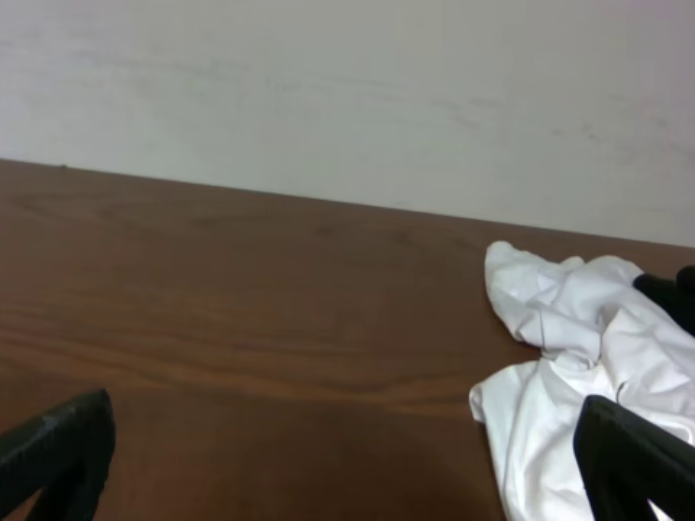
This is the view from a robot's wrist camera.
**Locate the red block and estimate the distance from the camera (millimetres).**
I can't tell, because I don't see any red block.

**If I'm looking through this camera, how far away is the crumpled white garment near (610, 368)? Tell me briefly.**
Along the camera's viewing axis, the crumpled white garment near (610, 368) is 345 mm out.

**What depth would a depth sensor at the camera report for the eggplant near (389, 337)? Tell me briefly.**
I can't find the eggplant in this picture.

